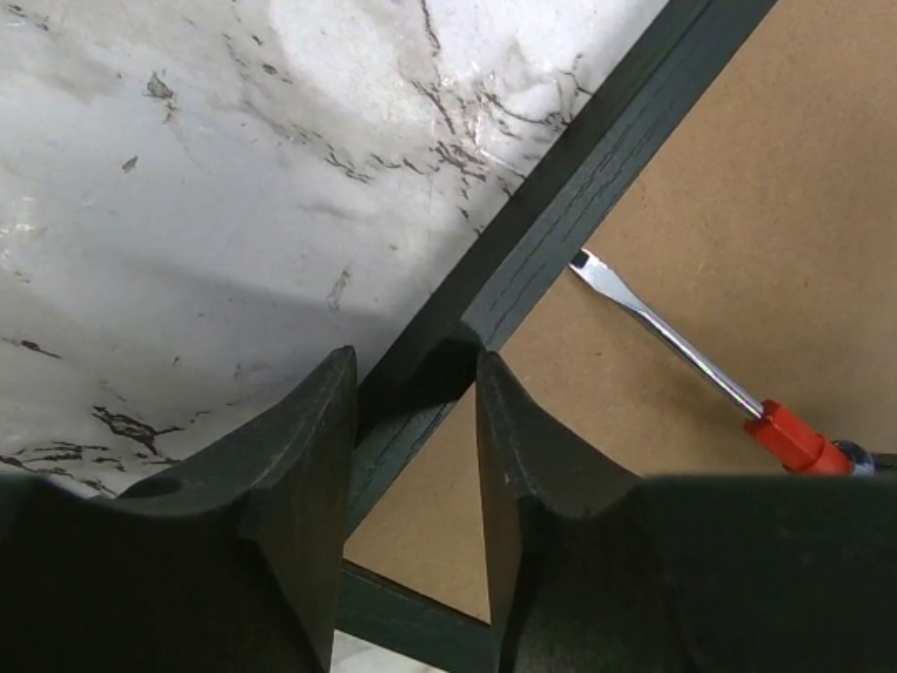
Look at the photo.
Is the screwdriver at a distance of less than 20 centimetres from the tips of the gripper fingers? Yep
